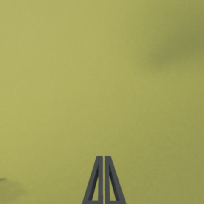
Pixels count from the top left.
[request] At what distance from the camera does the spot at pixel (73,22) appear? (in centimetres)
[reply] 18.8cm
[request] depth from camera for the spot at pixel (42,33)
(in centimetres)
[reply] 19.1cm
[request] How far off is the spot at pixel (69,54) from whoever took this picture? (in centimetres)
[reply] 20.0cm
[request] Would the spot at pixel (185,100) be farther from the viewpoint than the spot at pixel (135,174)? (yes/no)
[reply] No
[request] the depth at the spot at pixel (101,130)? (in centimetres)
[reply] 24.0cm
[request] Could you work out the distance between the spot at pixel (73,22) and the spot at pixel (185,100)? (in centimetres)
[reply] 12.0cm
